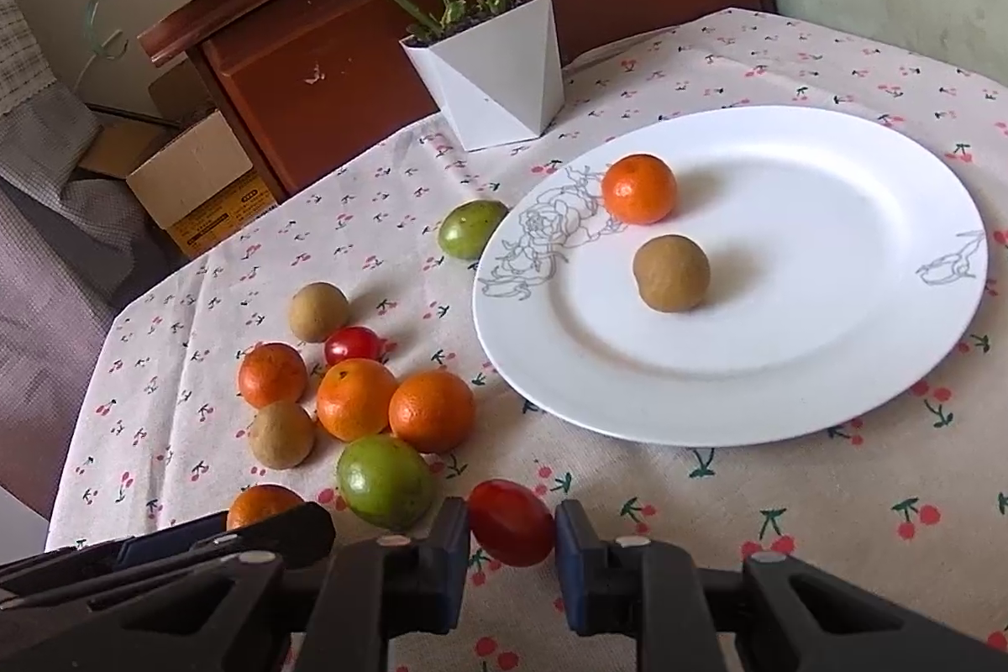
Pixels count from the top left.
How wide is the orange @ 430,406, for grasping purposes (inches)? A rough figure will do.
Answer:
1 in, roughly.
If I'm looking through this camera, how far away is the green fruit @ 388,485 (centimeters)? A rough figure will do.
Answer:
The depth is 19 cm.
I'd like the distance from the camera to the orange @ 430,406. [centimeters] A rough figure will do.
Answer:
20 cm from the camera.
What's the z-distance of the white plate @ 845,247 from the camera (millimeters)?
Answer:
208 mm or so.
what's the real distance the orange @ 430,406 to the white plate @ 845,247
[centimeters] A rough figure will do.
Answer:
Around 16 cm, point to point.
